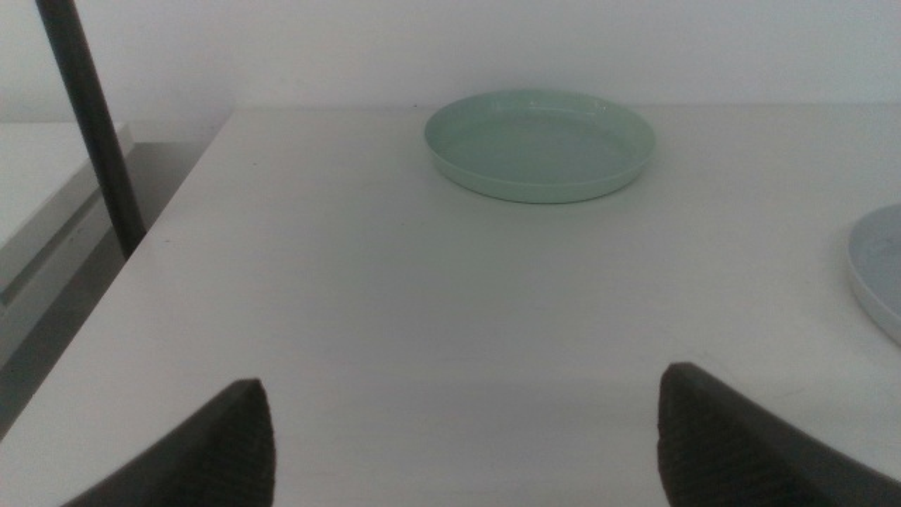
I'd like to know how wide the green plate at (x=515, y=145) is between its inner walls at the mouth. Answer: about 176 mm
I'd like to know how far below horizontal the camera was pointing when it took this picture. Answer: about 33°
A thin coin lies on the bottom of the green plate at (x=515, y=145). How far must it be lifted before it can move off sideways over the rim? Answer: about 18 mm
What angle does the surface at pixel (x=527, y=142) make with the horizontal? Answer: about 1°
